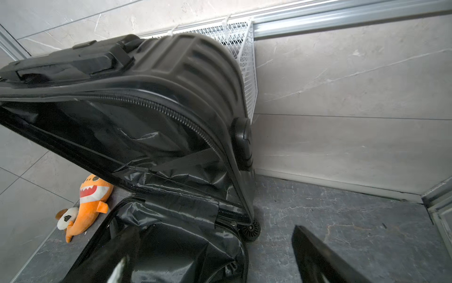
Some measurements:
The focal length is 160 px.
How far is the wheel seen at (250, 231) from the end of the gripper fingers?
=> My estimate: 14.3 inches.
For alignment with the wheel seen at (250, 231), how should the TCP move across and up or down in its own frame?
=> It's 3.1 inches to the right and 11.3 inches down.
